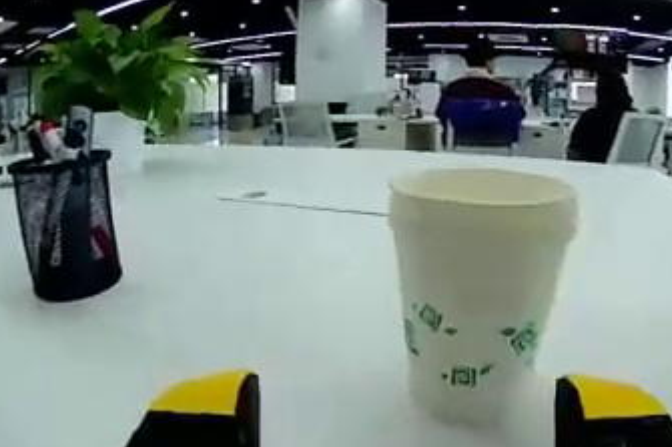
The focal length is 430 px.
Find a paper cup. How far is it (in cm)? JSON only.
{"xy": [478, 233], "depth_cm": 13.1}
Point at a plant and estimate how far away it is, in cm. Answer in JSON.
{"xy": [135, 71], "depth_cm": 64.4}
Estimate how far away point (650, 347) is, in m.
0.198
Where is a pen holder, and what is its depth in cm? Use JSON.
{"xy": [65, 197], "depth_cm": 22.2}
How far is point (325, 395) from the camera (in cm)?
17.4
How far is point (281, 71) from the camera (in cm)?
518.1
